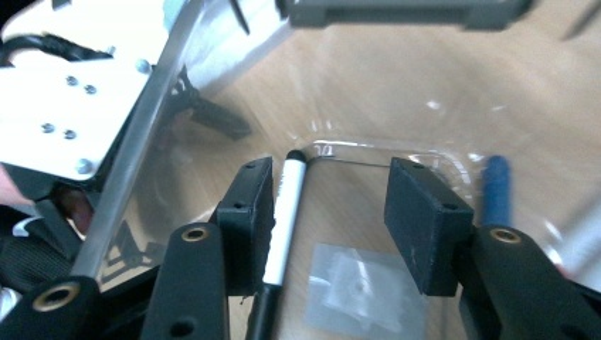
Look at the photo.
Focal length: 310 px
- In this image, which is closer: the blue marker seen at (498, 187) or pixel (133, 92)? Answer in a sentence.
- Pixel (133, 92) is in front.
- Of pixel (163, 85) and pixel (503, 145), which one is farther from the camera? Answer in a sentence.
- That would be pixel (503, 145).
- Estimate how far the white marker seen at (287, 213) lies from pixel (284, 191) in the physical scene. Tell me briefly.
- 1.4 centimeters or so.
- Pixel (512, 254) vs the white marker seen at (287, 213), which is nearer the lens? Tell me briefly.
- pixel (512, 254)
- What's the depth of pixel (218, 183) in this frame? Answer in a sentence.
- I'd say 23.8 centimeters.
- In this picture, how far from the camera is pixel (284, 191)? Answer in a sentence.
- It's 20.7 centimeters away.
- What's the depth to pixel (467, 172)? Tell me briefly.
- About 20.5 centimeters from the camera.
